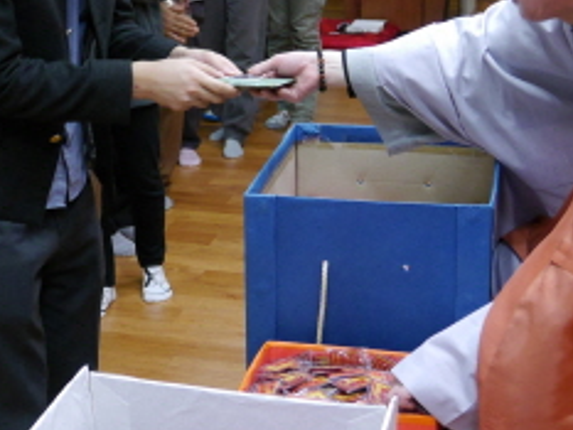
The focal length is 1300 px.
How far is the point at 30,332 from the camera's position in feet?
6.90

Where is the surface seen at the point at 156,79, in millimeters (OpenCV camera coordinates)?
(-194, -201, 1925)

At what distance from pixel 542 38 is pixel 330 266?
0.50m

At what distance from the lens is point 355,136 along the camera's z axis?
245cm

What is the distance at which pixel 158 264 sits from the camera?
12.9ft

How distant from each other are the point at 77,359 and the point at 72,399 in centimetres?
68

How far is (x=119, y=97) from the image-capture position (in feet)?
6.25

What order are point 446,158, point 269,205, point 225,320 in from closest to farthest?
point 269,205 < point 446,158 < point 225,320

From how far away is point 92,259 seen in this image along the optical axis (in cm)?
226

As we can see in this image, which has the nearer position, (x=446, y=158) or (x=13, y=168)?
(x=13, y=168)

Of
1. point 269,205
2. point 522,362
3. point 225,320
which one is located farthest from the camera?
point 225,320

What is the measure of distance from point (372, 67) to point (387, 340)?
0.48m

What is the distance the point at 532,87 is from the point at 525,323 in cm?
55

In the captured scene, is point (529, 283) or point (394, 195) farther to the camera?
point (394, 195)

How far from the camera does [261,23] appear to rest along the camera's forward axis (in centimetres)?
526

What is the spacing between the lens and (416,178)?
247 cm

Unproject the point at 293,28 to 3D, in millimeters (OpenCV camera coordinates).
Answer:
(33, -802, 5572)

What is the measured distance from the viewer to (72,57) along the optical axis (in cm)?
205

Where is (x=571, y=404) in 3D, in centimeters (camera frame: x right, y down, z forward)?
(36, 24, 173)

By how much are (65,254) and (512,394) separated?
2.66ft

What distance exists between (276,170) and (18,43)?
0.58 meters

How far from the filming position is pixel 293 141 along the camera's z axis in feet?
7.79
